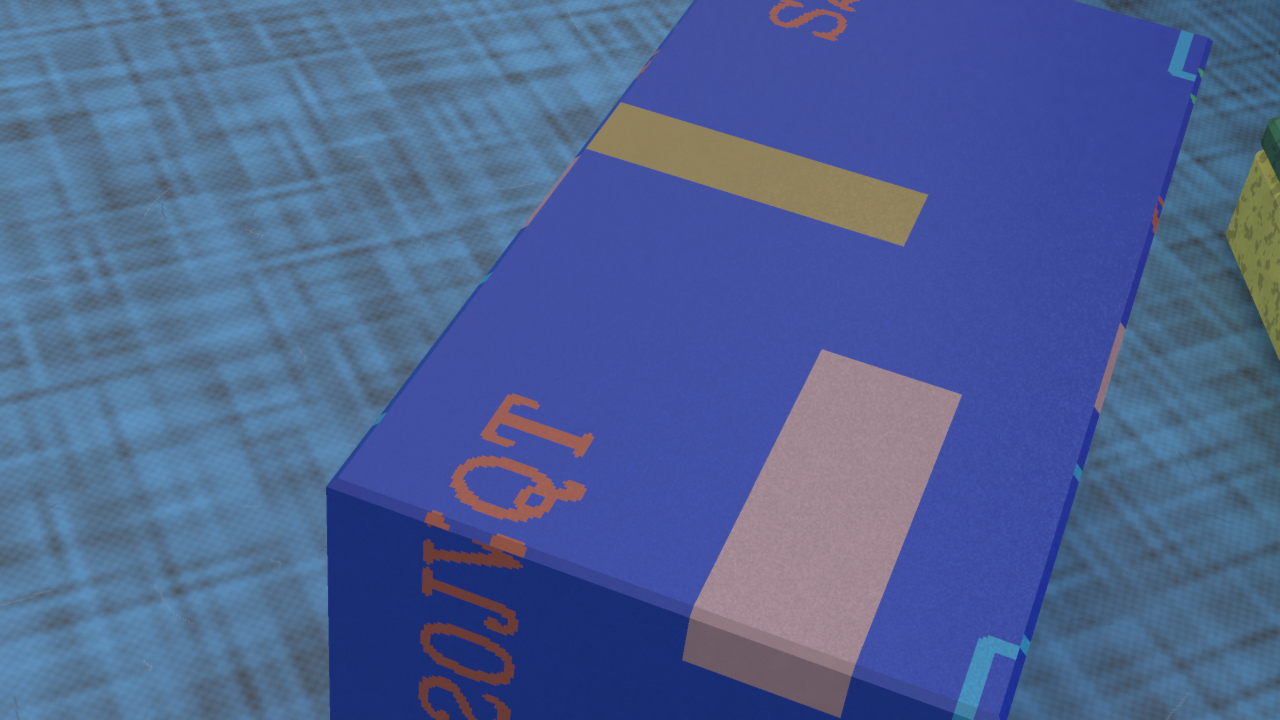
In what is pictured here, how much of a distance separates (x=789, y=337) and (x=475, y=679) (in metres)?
0.049

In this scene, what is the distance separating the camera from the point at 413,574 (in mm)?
182

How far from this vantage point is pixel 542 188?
342mm

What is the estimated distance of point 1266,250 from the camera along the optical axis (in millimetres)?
330

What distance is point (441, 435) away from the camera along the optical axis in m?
0.185

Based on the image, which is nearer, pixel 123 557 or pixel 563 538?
pixel 563 538

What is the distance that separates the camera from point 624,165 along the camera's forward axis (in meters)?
0.222

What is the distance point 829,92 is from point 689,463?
2.81 inches

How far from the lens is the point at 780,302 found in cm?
20.6

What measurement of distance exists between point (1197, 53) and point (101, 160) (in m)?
0.189

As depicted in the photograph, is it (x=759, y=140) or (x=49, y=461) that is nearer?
(x=759, y=140)

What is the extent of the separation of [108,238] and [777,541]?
7.03 inches

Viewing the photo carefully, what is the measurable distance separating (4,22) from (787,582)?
0.820ft

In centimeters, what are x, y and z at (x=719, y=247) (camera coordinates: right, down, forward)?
(0.9, -1.3, 21.2)

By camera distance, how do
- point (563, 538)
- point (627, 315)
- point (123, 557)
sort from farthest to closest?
point (123, 557) → point (627, 315) → point (563, 538)

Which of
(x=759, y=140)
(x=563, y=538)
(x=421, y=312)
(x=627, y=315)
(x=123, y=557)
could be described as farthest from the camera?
(x=421, y=312)

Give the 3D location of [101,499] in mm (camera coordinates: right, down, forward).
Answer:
(-78, 20, 275)

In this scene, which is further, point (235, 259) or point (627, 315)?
point (235, 259)

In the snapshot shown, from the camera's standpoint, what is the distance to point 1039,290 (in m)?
0.212

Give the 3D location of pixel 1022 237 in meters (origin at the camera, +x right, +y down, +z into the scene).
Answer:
(0.044, -0.014, 0.219)

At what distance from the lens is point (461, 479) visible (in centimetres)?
18.1

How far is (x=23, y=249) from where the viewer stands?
315 millimetres
